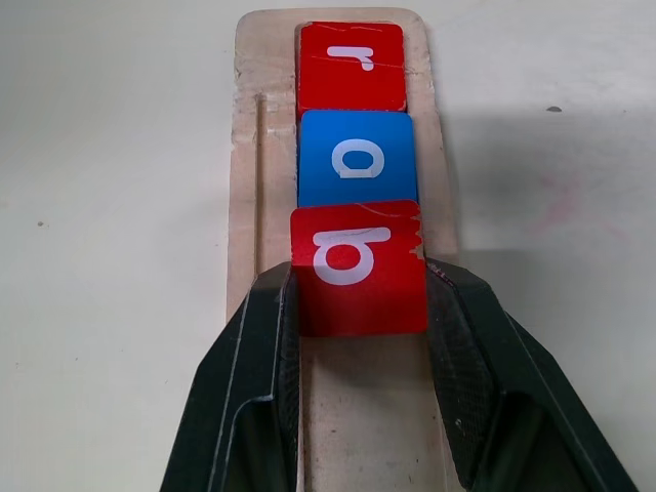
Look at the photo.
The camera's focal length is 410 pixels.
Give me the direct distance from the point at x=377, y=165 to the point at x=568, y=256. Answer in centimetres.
5.8
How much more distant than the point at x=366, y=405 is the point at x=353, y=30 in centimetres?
2.8
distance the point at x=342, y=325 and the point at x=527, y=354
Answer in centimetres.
3.8
